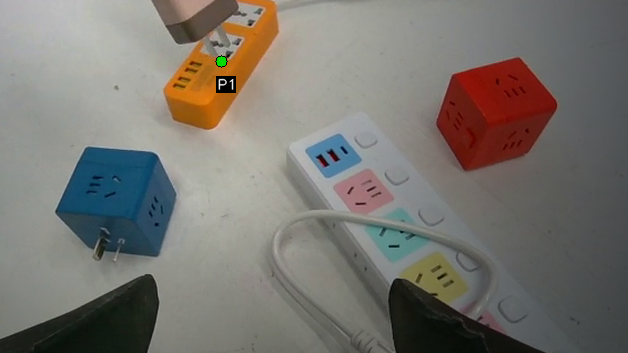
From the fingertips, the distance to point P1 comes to thirty-two centimetres.
